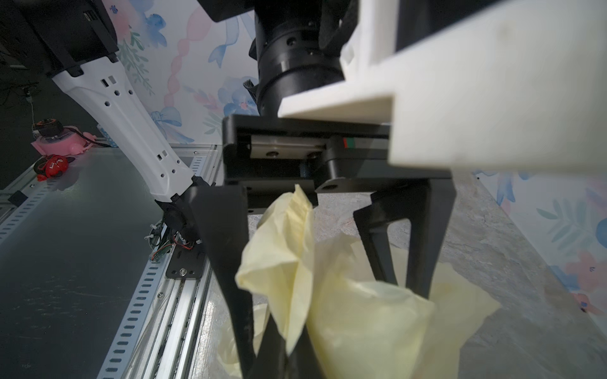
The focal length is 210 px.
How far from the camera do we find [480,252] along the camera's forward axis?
18.50 inches

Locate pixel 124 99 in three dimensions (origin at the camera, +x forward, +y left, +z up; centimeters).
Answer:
(27.9, 21.7, 11.1)

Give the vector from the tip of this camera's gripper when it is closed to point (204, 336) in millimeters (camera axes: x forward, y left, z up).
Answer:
(270, 148, -184)

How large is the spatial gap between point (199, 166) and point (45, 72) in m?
0.397

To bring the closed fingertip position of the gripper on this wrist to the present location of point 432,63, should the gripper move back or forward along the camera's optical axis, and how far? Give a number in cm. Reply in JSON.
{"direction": "back", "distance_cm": 5.9}

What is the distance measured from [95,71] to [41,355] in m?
0.424

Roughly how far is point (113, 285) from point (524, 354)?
0.739 meters

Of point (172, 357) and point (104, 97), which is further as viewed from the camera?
point (172, 357)

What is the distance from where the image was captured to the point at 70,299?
39.2cm

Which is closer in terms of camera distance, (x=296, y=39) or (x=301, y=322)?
(x=301, y=322)

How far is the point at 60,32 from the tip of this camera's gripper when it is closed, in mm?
339

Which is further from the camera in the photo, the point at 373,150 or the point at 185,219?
the point at 185,219

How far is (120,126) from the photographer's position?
28.4cm

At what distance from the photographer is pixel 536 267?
17.84 inches

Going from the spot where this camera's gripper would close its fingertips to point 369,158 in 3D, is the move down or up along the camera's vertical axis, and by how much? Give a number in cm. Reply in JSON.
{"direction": "up", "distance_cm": 6.4}

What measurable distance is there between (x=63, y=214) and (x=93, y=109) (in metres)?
0.409

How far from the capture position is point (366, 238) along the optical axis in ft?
0.444

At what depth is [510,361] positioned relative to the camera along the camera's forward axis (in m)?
0.349

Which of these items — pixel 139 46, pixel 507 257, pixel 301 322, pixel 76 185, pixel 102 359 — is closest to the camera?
pixel 301 322

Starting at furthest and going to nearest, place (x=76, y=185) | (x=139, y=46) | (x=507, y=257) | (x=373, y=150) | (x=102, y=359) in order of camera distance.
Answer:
(x=76, y=185) > (x=139, y=46) > (x=507, y=257) > (x=102, y=359) > (x=373, y=150)

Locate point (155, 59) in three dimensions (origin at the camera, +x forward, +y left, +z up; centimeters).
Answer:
(52.1, 33.0, 29.9)

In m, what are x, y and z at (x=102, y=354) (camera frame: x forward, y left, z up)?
(0.343, 0.303, -0.250)

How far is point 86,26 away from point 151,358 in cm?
43.9

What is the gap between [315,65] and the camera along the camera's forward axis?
106mm

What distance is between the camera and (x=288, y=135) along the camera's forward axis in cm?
8.9

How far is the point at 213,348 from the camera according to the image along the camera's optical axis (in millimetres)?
354

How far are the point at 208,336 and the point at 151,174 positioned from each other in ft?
0.886
